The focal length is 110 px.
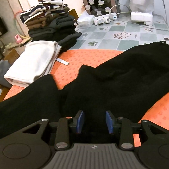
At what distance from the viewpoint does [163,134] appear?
5.6 centimetres

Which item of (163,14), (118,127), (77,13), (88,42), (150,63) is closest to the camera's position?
(118,127)

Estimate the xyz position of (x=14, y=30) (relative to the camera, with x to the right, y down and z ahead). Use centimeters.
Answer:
(-230.7, -174.0, 275.5)

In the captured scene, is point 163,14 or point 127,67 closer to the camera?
point 127,67

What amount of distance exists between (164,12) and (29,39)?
3.193m

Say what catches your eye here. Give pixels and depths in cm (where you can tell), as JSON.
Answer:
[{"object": "black garment", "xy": [128, 76]}, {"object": "tiled tablecloth", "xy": [128, 36], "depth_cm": 53.7}, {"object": "folded white garment", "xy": [34, 64], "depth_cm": 46.2}]

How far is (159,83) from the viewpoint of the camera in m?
0.258

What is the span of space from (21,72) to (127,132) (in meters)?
0.502

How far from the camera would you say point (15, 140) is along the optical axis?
0.055m

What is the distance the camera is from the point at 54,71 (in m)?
0.489

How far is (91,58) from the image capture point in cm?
47.3

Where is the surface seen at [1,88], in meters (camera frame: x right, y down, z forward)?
(-0.536, 0.021, 0.563)

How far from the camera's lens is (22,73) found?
0.442 meters

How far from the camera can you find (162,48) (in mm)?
326

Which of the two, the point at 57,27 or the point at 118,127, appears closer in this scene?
the point at 118,127

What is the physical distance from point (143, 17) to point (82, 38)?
1.400 ft

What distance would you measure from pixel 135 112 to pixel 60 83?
0.293m

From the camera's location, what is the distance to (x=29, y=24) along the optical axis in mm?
509
